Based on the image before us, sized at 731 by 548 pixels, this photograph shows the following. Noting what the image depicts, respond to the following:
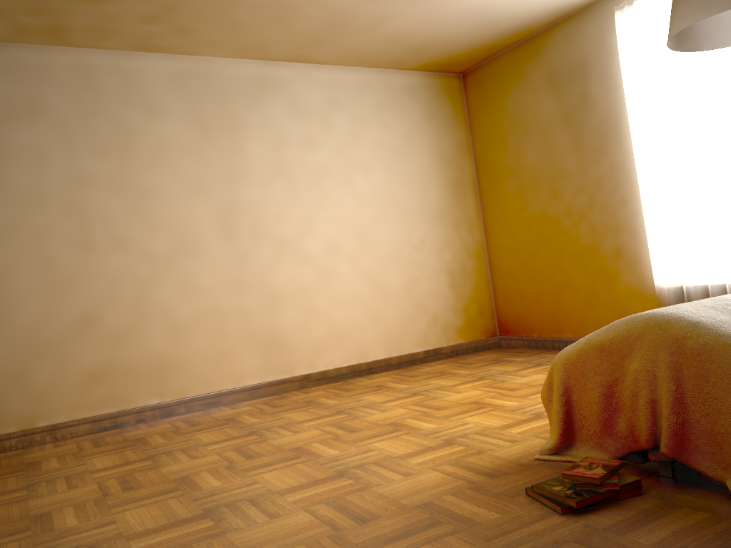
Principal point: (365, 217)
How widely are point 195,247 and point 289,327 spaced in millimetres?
892

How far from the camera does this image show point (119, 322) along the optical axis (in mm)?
4046

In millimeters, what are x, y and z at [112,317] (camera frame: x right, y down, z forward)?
(-1618, 643, 4031)

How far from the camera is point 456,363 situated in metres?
4.87

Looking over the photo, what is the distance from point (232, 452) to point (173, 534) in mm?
962

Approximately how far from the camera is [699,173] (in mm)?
3761

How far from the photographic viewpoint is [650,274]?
13.7 ft

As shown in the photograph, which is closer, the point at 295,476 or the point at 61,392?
the point at 295,476

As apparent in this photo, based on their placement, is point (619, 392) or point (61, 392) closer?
point (619, 392)

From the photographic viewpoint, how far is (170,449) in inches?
125

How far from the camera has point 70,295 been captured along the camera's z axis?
393 cm

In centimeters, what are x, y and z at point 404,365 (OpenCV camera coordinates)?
(31, 118, 501)

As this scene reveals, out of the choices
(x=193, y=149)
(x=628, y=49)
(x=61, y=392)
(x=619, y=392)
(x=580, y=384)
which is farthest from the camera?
(x=193, y=149)

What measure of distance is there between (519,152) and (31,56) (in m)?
3.62

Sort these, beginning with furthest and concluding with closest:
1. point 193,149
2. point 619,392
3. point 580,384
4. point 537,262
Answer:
point 537,262 > point 193,149 > point 580,384 > point 619,392

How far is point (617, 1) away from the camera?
4284 millimetres

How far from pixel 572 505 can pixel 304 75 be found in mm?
3877

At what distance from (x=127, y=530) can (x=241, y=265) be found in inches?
98.4

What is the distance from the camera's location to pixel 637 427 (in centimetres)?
204

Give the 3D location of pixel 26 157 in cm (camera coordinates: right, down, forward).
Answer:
(-211, -37, 393)

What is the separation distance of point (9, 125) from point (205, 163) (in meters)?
1.22

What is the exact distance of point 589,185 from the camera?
4.58 metres

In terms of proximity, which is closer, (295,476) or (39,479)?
(295,476)
